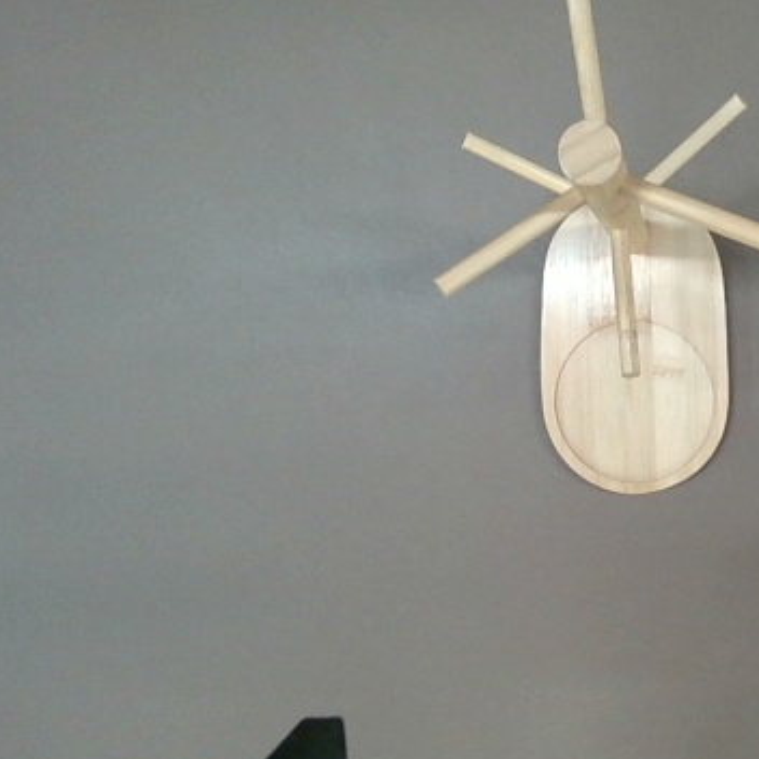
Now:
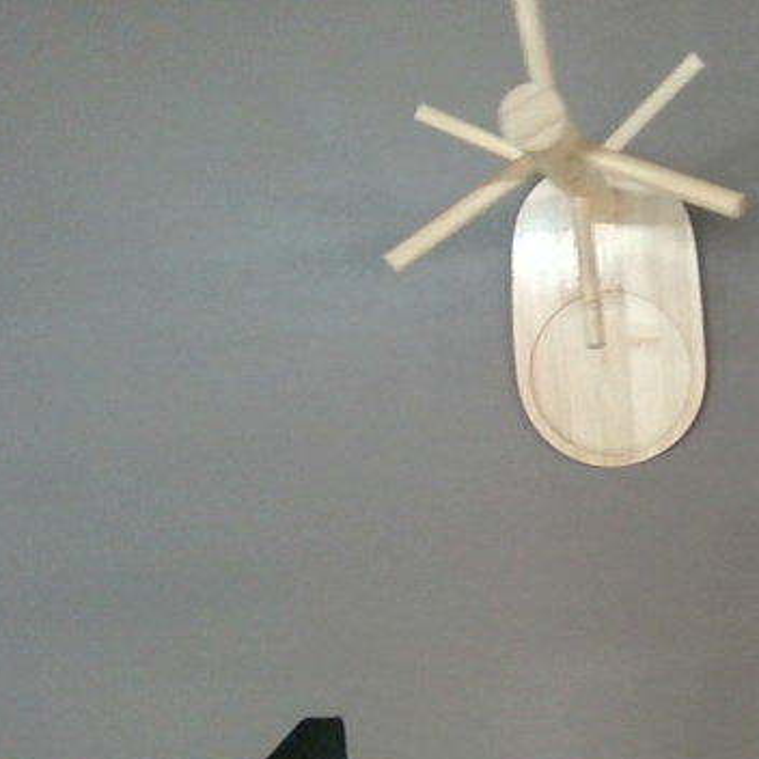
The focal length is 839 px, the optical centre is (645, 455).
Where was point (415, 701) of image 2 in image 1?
[424, 719]
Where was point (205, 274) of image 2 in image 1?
[239, 288]
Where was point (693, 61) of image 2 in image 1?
[736, 102]
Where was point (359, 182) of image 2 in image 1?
[395, 203]
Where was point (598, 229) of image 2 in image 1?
[633, 260]
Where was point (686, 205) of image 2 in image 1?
[719, 240]
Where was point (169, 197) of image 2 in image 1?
[208, 210]
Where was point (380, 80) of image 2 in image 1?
[421, 106]
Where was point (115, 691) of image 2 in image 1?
[125, 696]
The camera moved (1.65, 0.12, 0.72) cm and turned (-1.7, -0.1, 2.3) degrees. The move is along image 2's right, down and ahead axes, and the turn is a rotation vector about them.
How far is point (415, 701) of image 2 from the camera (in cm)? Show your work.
Same point in image 1: (424, 719)
Lens distortion: small
Corrected for the turn = (424, 719) rotated by (1.7, 0.1, -2.3) degrees = (438, 700)
Shift in x = 438 − 415 = 23 px
Pixels from centre = 438 − 645 = -207 px
Depth = (focal length × move right − pixels from centre × move ahead) ÷ shift = (839 × 1.65 − (-207) × 0.72) ÷ 23 = (1384.35 − (-149.04)) ÷ 23 = 1533.39 ÷ 23 = 66.7 cm
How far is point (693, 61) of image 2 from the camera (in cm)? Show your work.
Same point in image 1: (736, 102)
Lens distortion: small
Corrected for the turn = (736, 102) rotated by (1.7, 0.1, -2.3) degrees = (724, 69)
Shift in x = 724 − 693 = 31 px
Pixels from centre = 724 − 645 = 79 px
Depth = (focal length × move right − pixels from centre × move ahead) ÷ shift = (839 × 1.65 − 79 × 0.72) ÷ 31 = (1384.35 − 56.88) ÷ 31 = 1327.47 ÷ 31 = 42.8 cm
